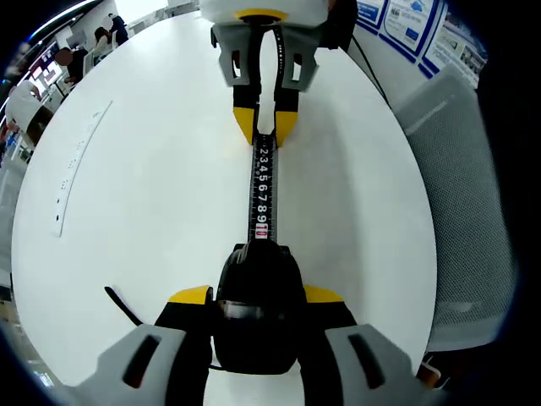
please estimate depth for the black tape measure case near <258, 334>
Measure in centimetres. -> 7 cm.
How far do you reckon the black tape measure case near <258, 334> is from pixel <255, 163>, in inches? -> Approximately 6 in.
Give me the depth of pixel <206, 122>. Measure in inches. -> Somewhere near 8 in.
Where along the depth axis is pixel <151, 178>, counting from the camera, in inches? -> About 7 in from the camera.
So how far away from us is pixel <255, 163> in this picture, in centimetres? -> Depth: 17 cm.
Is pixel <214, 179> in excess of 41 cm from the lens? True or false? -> False
